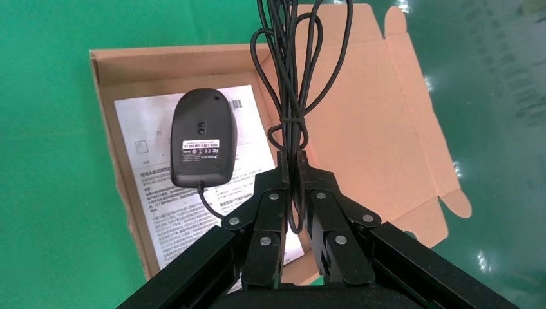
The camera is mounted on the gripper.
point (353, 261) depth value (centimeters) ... 8
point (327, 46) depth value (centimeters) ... 33
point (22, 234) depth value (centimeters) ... 21
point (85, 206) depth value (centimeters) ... 23
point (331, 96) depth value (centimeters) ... 32
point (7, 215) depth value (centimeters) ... 21
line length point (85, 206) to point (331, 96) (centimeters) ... 26
